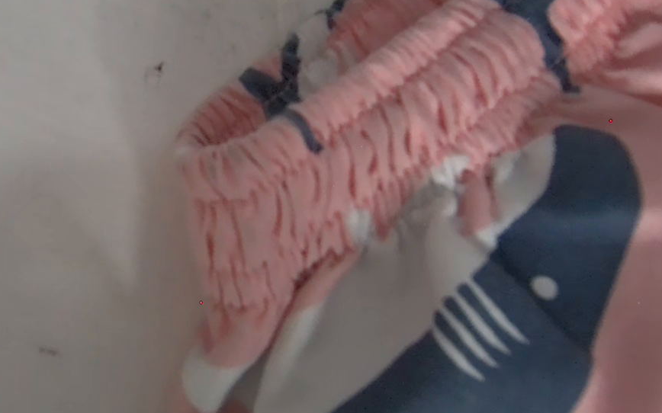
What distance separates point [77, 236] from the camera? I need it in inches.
3.3

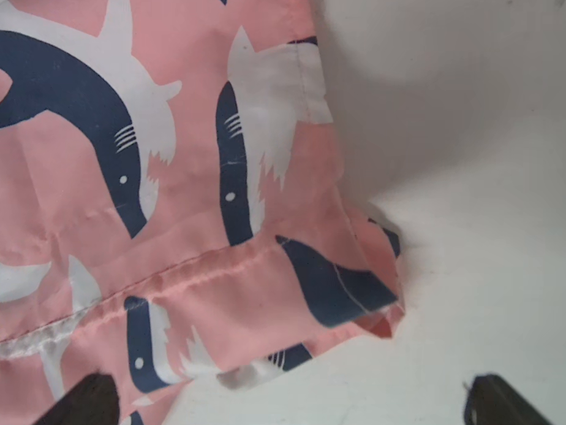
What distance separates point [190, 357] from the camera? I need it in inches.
6.1

